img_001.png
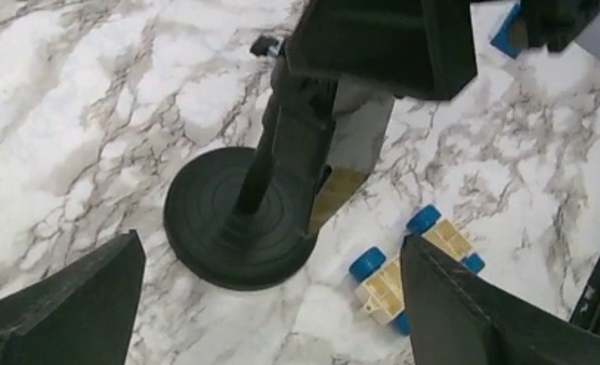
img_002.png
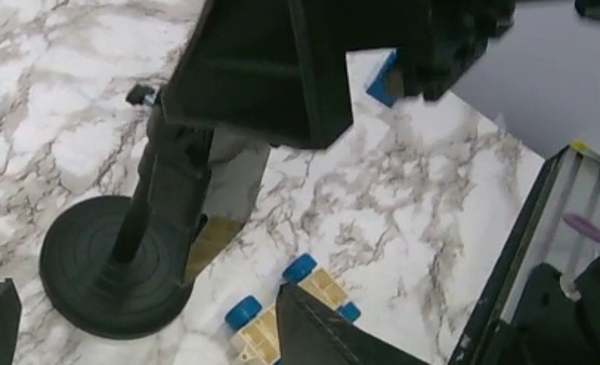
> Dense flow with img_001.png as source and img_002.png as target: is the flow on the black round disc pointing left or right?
left
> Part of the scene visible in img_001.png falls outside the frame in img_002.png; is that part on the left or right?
left
